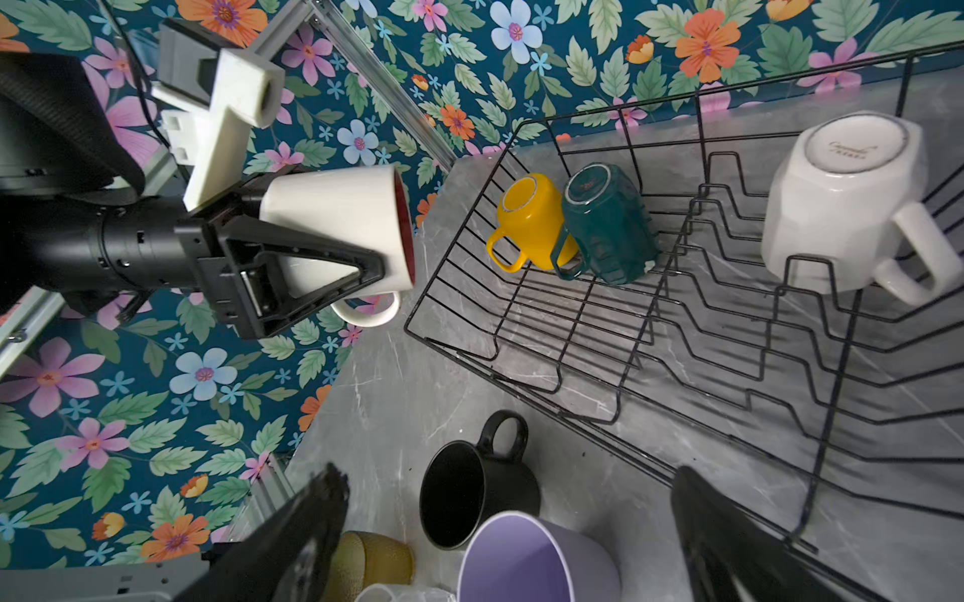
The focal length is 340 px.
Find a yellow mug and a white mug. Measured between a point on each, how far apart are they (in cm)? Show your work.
Yellow mug: at (530, 207), depth: about 39.0 cm
White mug: at (845, 207), depth: about 21.3 cm
Gap across the image: about 18.9 cm
Depth gap = 39.0 - 21.3 = 17.7 cm
Straight-line distance = sqrt(gap across the image^2 + depth gap^2) = sqrt(18.9^2 + 17.7^2) = 25.9 cm
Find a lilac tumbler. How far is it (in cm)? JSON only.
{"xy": [530, 561], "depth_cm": 28.7}
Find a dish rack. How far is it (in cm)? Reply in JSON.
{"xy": [798, 390], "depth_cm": 27.8}
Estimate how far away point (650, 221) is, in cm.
35.2
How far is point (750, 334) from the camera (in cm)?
31.6
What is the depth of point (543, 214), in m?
0.397
